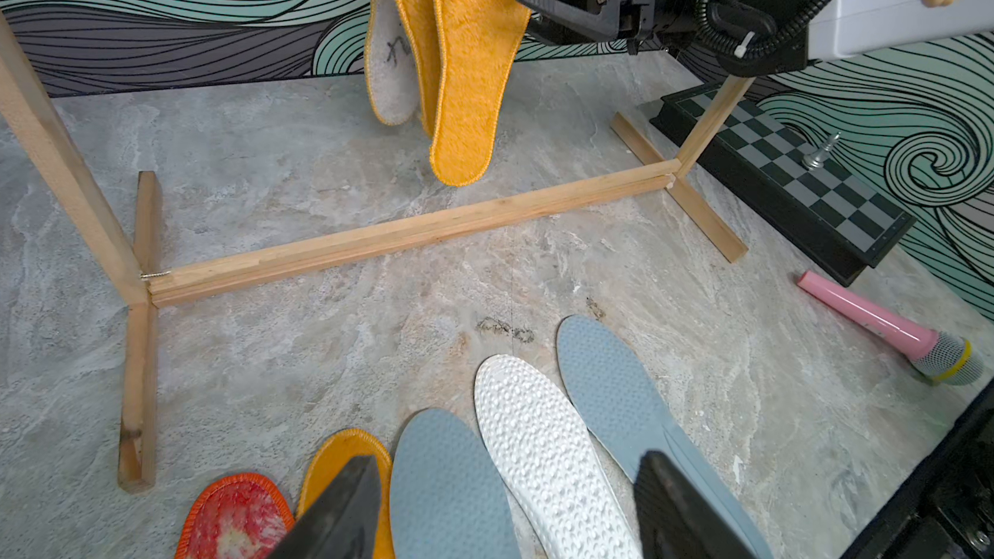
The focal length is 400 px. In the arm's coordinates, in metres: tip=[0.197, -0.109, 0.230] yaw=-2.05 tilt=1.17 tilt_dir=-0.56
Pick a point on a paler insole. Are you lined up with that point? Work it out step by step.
Paler insole: pixel (451, 519)
Where the gripper would land, going straight down: (444, 549)
Error right in the image ≈ 0.003 m
Error up in the image ≈ 0.016 m
Image right, in the arm's axes = (cos(yaw), sin(yaw)) = (cos(-2.05), sin(-2.05)) = (-0.461, -0.887)
Image up, in the arm's axes = (-sin(yaw), cos(yaw)) = (0.887, -0.461)
Move = error right · image right + error up · image up = 0.003 · (-0.461, -0.887) + 0.016 · (0.887, -0.461) = (0.013, -0.010) m
Target = tip + move = (0.197, -0.109) + (0.013, -0.010) = (0.210, -0.119) m
Distance to move = √(0.013² + (-0.010)²) = 0.016 m
Lined up (within 0.02 m)? 0.016 < 0.02, so yes
